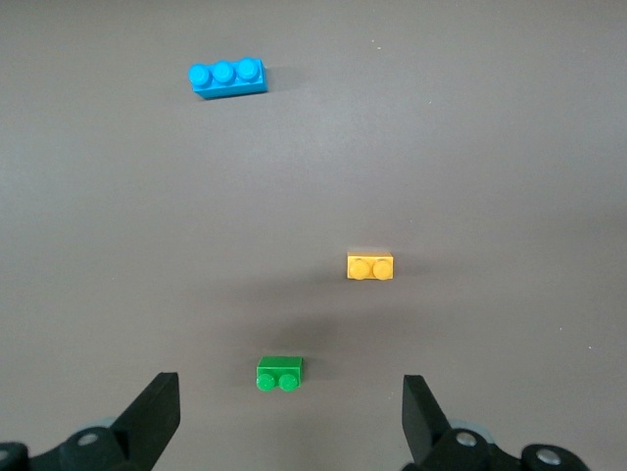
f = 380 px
1. Which way and how far, on each of its three axes, should the hand travel to reach the blue brick at (227, 78)? (in centimeters)
10.3 cm left, 23.9 cm up and 33.9 cm forward
2. Where does the yellow block sit, left or right, with respect to the gripper?
right
3. What's the camera's distance to the green brick at (279, 374)? (in centimeters)
54.3 cm
4. Figure out whether the green brick at (279, 374) lies left or right of the hand.
left
5. How far does the arm still need to advance before the fingertips are even with the yellow block? (in centimeters)
35.2 cm
